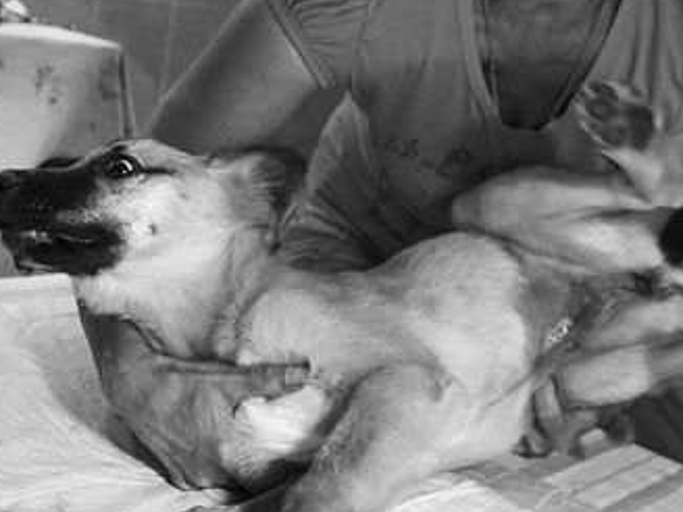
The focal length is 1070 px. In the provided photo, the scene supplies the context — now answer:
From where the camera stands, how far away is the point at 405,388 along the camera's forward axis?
1.08 m

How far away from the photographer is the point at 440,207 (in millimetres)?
1575

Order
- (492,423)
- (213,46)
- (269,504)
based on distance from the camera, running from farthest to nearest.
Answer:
(213,46) → (492,423) → (269,504)

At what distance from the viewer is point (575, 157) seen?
1491 millimetres

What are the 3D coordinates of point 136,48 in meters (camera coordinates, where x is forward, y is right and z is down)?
(3.68, -0.71, -0.72)

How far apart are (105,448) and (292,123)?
295 cm

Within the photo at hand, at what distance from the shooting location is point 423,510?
3.90 ft

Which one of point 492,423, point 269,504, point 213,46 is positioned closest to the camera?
point 269,504

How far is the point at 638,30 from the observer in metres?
1.46

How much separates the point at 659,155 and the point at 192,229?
21.5 inches

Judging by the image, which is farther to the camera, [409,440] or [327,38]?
[327,38]

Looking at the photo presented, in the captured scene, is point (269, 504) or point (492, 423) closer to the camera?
point (269, 504)

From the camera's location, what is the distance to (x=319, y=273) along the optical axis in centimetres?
128

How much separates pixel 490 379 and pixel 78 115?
2.00 meters

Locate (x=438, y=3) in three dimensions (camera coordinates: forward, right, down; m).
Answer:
(1.44, 0.13, -0.34)

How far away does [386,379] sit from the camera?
1085 millimetres

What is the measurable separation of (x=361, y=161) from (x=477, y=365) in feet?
1.81

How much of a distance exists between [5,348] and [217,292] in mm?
332

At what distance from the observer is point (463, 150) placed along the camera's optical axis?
4.94 ft

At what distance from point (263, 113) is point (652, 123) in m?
0.52

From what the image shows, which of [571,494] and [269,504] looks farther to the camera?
[571,494]

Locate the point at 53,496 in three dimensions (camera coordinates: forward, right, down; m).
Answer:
(1.06, -0.29, 0.24)

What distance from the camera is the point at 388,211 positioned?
1640 millimetres
